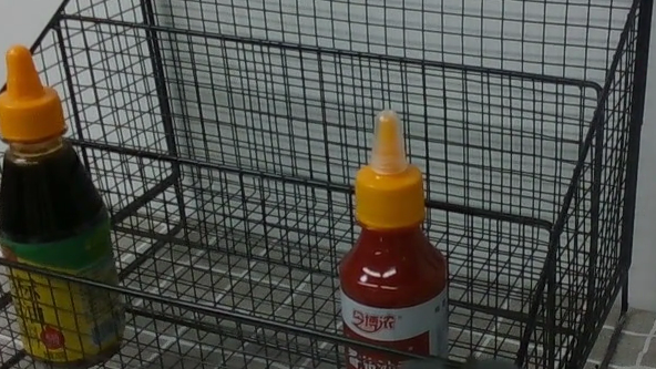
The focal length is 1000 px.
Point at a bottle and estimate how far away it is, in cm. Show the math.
Position in the image: (55, 236)
Endpoints: (13, 46), (85, 366)
Size in pixels = sqrt((85 - 13)^2 + (366 - 46)^2) = 328 px
Real size: about 18.5 cm
Distance = focal length * real size / size in pixels = 1000 * 18.5 / 328 = 56.4 cm
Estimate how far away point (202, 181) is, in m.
0.78
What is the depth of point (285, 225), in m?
0.77
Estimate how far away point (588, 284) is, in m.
0.57
